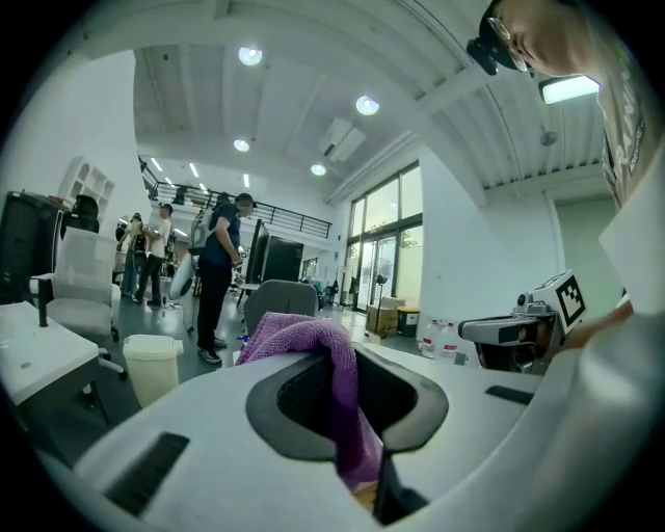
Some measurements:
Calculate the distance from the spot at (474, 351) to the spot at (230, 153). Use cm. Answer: They're about 866.8 centimetres apart.
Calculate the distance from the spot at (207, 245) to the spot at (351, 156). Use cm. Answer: They're about 545.8 centimetres apart.
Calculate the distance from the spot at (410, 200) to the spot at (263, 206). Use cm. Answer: They're about 532.0 centimetres apart.
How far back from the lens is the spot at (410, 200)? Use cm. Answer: The spot at (410, 200) sits about 379.7 centimetres away.
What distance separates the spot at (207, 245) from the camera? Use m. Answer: The spot at (207, 245) sits about 1.125 metres away.
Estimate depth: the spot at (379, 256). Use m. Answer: Close to 4.510 metres.
